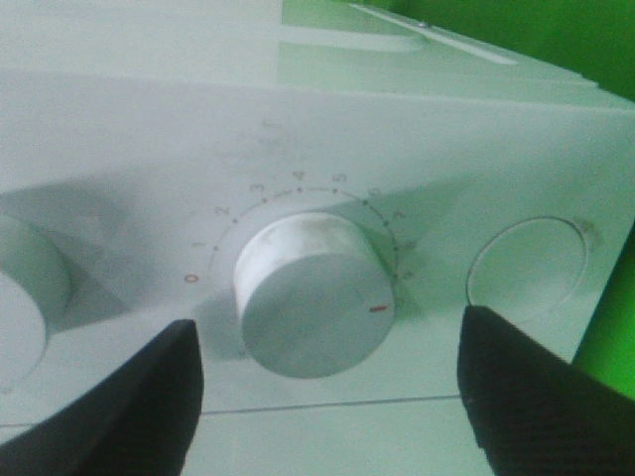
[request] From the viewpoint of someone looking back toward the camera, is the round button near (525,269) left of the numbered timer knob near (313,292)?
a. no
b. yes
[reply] b
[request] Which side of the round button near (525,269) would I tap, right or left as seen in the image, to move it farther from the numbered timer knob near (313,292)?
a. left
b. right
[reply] a
